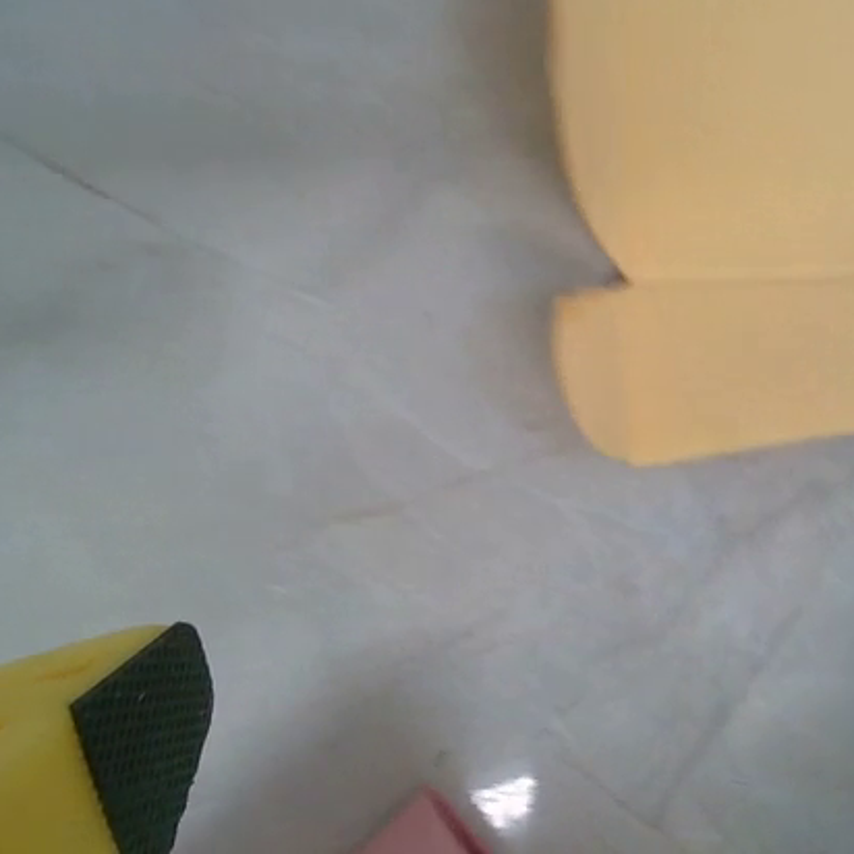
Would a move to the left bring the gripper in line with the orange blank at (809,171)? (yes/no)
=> no
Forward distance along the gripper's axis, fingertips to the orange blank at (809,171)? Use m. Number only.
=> 0.14
